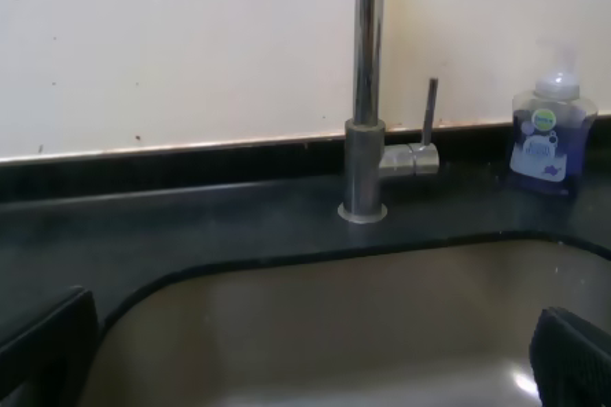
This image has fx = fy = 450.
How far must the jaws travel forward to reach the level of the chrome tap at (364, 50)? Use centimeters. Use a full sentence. The forward offset of the chrome tap at (364, 50) from the gripper's fingertips along the gripper's axis is 30.8cm.
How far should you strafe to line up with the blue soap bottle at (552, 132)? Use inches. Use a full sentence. For the fingers to line up with the blue soap bottle at (552, 132), the hand should shift 9.2in right.
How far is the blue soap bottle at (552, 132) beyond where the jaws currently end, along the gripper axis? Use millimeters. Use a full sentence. The forward offset of the blue soap bottle at (552, 132) from the gripper's fingertips along the gripper's axis is 348mm.
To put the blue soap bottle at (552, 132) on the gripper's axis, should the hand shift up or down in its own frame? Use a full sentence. To aim directly at the blue soap bottle at (552, 132), the end effector must shift, in its own frame, down.
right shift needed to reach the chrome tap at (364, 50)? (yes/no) yes
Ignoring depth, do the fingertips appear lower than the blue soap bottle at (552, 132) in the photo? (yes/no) Yes.
